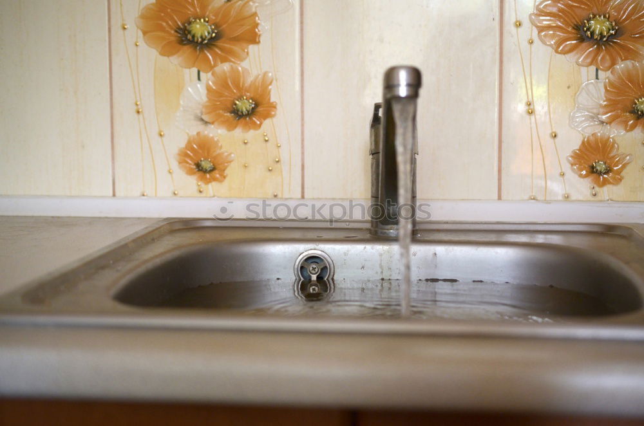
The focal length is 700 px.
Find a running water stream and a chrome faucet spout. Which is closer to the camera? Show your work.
Running water stream: pixel (404, 192), depth ~ 63.5 cm
Chrome faucet spout: pixel (388, 150), depth ~ 79.9 cm
Compare the depths: 63.5 < 79.9
Closer: running water stream
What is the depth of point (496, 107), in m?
0.933
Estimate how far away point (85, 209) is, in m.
0.974
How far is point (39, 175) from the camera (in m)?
0.981
